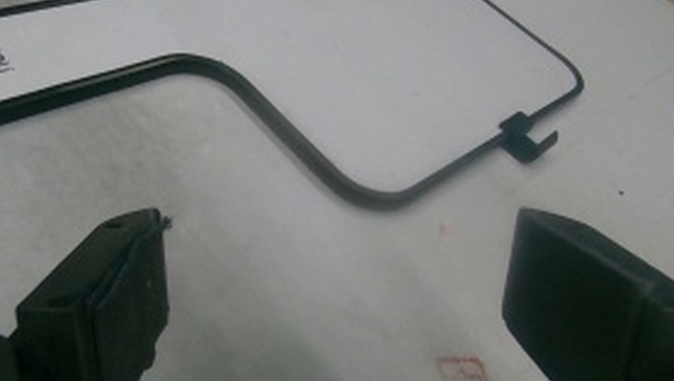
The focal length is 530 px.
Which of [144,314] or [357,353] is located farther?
[357,353]

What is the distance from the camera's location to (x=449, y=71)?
0.221m

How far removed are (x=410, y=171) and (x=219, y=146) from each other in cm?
6.1

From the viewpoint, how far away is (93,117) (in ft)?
0.486

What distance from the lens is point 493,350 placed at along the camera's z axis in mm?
144

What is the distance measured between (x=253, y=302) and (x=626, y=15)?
31.5 centimetres

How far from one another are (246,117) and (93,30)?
2.22 inches

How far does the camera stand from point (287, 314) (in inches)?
5.09

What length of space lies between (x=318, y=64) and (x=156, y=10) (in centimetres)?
6.0

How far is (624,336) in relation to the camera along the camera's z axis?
0.075m

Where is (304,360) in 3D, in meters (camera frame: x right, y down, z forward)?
(-0.008, 0.040, 0.123)

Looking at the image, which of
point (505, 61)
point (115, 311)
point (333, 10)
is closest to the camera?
point (115, 311)

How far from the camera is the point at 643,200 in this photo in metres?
0.216

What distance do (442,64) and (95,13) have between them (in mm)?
133

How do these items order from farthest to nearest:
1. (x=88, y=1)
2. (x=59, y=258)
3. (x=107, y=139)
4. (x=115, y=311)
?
(x=88, y=1) > (x=107, y=139) > (x=59, y=258) > (x=115, y=311)

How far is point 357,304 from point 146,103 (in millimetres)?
88

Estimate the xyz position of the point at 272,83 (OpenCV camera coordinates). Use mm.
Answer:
(-22, -36, 179)

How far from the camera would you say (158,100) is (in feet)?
0.528

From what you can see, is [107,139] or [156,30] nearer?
[107,139]

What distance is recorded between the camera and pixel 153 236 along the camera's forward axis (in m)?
0.088

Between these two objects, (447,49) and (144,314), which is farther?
(447,49)

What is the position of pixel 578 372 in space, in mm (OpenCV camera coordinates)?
(37, 28, 83)

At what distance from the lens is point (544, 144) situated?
0.204 metres
